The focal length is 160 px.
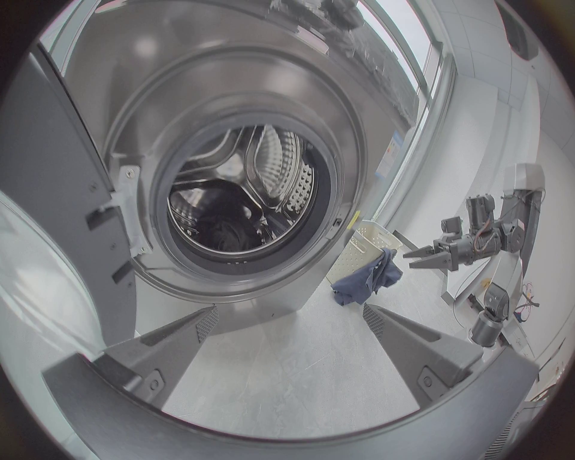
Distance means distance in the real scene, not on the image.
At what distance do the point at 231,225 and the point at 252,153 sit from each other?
0.227 meters

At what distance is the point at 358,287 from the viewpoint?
2.182 feet

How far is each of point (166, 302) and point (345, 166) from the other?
17.37 inches

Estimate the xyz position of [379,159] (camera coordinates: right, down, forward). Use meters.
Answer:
(0.198, -0.150, 0.286)

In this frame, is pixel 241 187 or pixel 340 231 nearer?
pixel 340 231

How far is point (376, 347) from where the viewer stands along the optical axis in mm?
558

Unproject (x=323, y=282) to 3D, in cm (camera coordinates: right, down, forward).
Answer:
(20.6, 30.0, 84.1)

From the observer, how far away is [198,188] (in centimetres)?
43.3

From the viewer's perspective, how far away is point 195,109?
122 mm

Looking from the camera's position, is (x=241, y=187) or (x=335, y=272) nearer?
(x=241, y=187)

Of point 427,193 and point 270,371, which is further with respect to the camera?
point 427,193

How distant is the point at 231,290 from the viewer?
0.332 metres

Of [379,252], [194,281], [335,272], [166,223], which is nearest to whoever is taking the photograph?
[166,223]

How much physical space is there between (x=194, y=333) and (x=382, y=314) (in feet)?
0.346

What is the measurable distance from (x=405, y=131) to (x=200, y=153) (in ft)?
1.729

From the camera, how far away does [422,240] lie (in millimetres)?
1729

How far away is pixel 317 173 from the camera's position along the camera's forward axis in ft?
0.978

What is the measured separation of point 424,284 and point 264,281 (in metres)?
1.773

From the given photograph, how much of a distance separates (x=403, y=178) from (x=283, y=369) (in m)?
2.217

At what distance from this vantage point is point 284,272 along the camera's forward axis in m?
0.386

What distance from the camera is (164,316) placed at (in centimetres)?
27.0

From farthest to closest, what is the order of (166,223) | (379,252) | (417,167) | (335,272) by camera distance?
(417,167) > (335,272) > (379,252) > (166,223)

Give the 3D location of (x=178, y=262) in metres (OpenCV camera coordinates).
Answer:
(-0.178, 0.054, 0.222)
